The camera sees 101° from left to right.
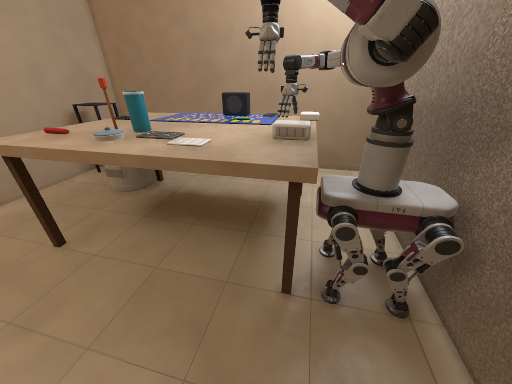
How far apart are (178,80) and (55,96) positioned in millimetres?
1283

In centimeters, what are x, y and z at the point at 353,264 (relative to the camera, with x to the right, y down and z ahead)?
(41.6, 31.0, 90.1)

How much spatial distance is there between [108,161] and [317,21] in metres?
2.262

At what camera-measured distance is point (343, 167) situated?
102.87 inches

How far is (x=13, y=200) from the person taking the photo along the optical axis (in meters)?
2.001

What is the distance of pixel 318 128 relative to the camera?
97.59 inches

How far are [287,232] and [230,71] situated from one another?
2.215 metres

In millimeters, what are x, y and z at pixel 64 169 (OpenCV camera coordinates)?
(-2177, -256, 2399)

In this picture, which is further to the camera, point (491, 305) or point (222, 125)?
point (222, 125)

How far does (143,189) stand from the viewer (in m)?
2.198

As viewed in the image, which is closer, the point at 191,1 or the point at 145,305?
the point at 145,305

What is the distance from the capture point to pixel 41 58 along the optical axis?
2.098m

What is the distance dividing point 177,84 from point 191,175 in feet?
3.847

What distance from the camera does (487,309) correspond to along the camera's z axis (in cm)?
74.3

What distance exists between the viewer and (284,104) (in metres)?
1.088

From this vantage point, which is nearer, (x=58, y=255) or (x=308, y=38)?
(x=58, y=255)

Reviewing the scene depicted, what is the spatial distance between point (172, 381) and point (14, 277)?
3.854 feet

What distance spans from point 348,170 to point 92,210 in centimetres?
272.1

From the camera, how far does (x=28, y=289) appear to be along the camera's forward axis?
113.5cm

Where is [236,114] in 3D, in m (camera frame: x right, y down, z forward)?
(-0.166, -0.658, 1.792)

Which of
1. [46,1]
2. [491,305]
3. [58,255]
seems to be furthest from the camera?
[46,1]

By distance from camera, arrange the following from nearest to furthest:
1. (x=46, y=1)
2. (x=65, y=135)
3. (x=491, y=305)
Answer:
(x=491, y=305) → (x=65, y=135) → (x=46, y=1)

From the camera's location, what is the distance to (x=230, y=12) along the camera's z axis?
2.177 m
